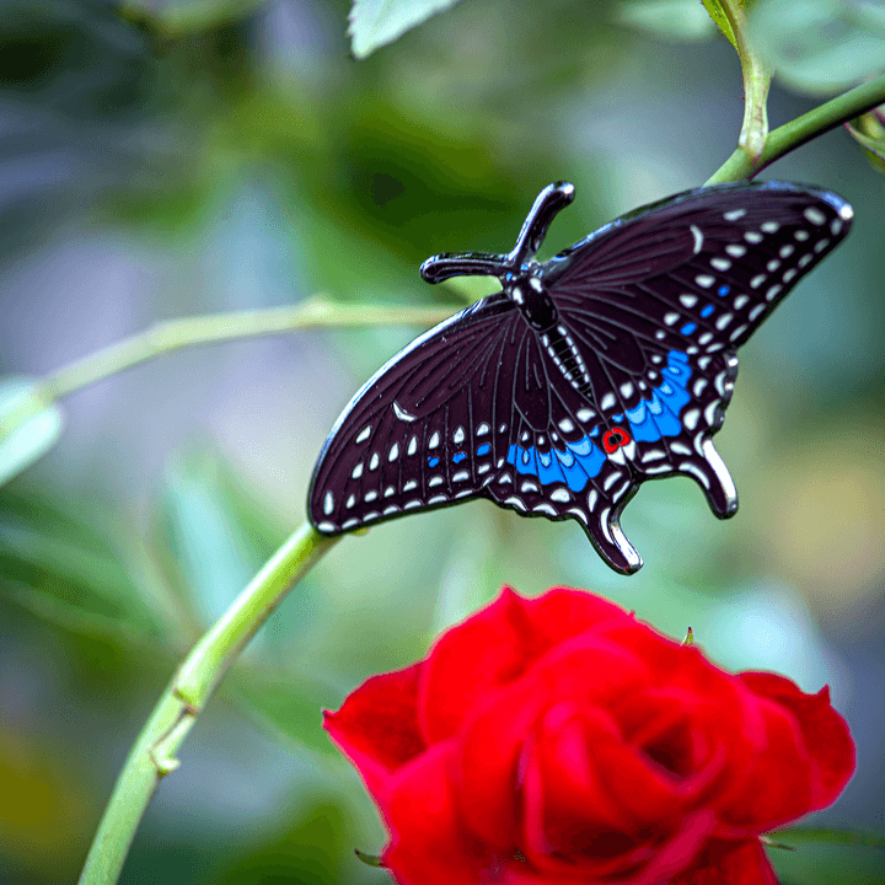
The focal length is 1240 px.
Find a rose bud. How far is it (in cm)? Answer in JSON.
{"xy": [584, 754], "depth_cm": 9.7}
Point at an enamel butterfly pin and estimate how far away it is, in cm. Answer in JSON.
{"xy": [578, 366], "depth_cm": 10.9}
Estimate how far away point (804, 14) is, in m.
0.114
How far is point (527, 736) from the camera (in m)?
0.098
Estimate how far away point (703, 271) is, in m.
0.104
